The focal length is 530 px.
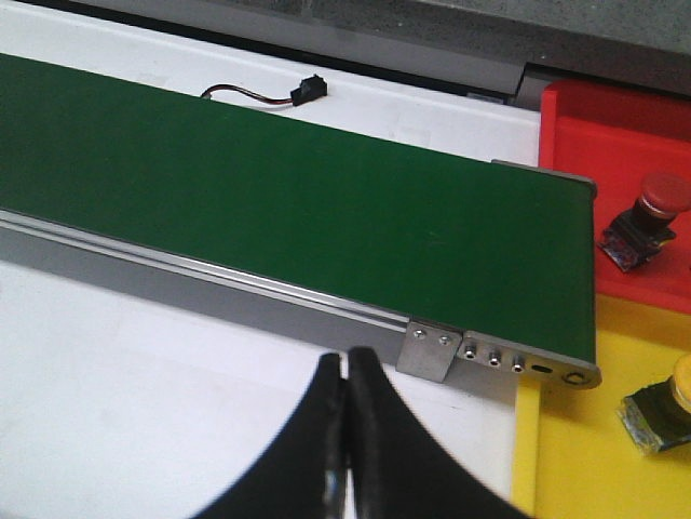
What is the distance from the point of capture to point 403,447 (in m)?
0.077

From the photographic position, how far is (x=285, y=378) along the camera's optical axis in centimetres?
37.1

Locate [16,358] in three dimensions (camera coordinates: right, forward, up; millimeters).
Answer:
(-229, 368, -76)

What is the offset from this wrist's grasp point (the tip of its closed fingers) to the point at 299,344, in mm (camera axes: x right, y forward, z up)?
(-37, 270, -39)

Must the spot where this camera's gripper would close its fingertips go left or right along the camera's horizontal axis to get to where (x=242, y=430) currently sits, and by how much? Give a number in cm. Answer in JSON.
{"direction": "left", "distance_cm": 7.0}

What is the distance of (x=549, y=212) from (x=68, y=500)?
1.179 ft

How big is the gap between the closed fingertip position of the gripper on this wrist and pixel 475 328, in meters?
0.215

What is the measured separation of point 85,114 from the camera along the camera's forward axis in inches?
16.44

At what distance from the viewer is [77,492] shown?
0.319 meters

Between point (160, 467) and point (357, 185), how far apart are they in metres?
0.227

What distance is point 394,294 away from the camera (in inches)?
13.03

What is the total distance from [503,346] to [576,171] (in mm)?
255

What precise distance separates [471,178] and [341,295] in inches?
5.54

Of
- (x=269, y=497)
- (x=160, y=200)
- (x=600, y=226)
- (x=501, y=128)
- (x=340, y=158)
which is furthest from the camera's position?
(x=501, y=128)

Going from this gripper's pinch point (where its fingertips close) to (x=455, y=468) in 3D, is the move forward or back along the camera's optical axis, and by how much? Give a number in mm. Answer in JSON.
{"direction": "back", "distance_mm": 46}

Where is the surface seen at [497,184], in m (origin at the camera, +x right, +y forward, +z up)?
(0.110, 0.391, 0.047)

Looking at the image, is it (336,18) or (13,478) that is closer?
(13,478)

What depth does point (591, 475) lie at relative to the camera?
0.333 metres

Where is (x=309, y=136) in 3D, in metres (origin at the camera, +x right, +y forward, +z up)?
(-0.031, 0.415, 0.087)

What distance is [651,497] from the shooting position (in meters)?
0.326

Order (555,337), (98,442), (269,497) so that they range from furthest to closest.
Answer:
1. (98,442)
2. (555,337)
3. (269,497)

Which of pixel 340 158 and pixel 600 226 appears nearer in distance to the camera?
pixel 340 158

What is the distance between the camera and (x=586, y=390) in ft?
1.204

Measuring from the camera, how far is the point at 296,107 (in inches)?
21.06

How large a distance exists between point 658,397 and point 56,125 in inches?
18.03

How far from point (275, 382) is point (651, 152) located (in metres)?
0.417
